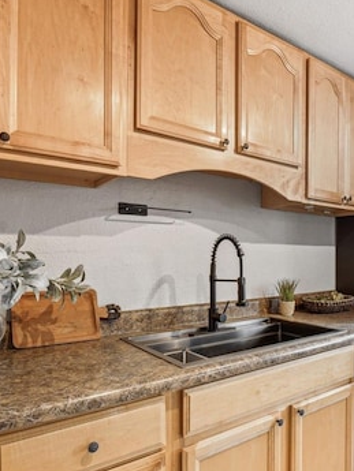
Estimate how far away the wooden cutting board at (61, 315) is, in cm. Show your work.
Edge pixels: (9, 323), (101, 315)
Real size ≈ 34.2 cm
Apparent size = √((101 − 9)² + (323 − 315)²) = 92 px
Focal length ≈ 370 px
Depth = focal length × real size / apparent size = 370 × 34.2 / 92 = 137.5 cm
